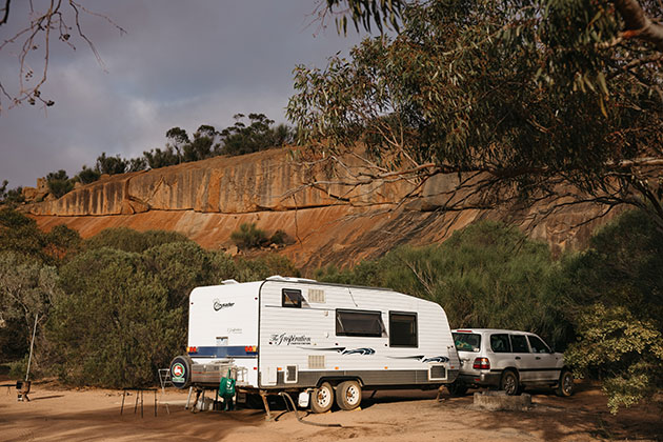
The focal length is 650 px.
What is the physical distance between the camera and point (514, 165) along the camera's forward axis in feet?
30.7

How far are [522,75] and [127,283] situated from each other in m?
15.4

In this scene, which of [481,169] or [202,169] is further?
[202,169]

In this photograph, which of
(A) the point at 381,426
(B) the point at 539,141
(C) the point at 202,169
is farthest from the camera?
(C) the point at 202,169

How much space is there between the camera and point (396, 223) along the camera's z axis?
47.1 metres

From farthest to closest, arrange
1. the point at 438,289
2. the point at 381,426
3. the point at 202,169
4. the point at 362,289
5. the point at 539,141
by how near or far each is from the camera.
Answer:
the point at 202,169
the point at 438,289
the point at 362,289
the point at 381,426
the point at 539,141

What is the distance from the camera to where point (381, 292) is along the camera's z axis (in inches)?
566

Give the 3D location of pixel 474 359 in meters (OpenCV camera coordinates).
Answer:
(3.41, 3.31, 15.48)

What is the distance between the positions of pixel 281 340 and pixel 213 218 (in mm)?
56959

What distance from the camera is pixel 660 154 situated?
8.72m

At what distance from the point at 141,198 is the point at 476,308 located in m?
60.5

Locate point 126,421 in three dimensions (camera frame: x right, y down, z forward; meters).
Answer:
(-3.98, 3.90, 12.59)

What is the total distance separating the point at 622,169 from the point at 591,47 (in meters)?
2.61

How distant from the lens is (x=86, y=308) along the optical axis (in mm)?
19828

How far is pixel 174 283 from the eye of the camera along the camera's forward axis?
21953 millimetres

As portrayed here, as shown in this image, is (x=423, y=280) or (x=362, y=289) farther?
(x=423, y=280)

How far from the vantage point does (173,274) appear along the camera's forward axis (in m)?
22.0

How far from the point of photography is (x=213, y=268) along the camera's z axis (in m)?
25.0

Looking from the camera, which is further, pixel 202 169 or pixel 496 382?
pixel 202 169

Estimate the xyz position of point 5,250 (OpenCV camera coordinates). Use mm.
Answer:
(-16375, 1508, 32562)

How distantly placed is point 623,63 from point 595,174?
1.52m

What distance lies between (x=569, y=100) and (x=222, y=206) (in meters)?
62.3

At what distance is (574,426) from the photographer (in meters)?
11.2
